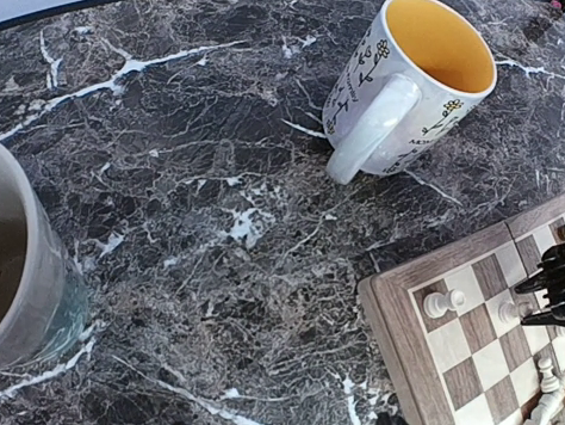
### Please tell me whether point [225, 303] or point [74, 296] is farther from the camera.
point [225, 303]

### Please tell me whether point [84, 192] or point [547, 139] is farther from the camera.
point [547, 139]

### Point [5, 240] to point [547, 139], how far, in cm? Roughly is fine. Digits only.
53

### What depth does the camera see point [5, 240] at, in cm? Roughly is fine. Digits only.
20

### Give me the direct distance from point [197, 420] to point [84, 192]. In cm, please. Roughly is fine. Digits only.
17

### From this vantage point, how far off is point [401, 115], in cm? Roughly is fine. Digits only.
22

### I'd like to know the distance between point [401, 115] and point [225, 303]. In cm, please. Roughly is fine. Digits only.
16

